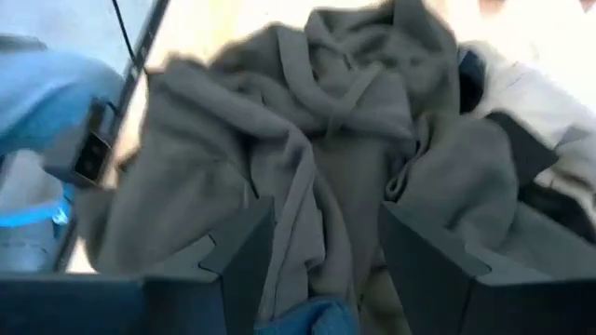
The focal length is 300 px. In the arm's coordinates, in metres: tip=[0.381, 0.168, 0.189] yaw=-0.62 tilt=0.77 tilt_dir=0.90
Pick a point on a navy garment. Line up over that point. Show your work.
Navy garment: pixel (321, 316)
Going straight down, the gripper lands at: (307, 254)
Gap right in the image ≈ 0.010 m
Gap up in the image ≈ -0.037 m
Image right, in the arm's axes = (cos(yaw), sin(yaw)) = (cos(-0.62), sin(-0.62)) = (0.814, -0.581)
Image up, in the arm's axes = (-sin(yaw), cos(yaw)) = (0.581, 0.814)
Move = gap right × image right + gap up × image up = 0.010 × (0.814, -0.581) + (-0.037) × (0.581, 0.814) = (-0.013, -0.036) m
Goal = tip + move = (0.381, 0.168) + (-0.013, -0.036) = (0.368, 0.132) m
Distance to move = √((-0.013)² + (-0.036)²) = 0.038 m
Lined up to begin with (within 0.02 m)? 0.038 ≥ 0.02, so no
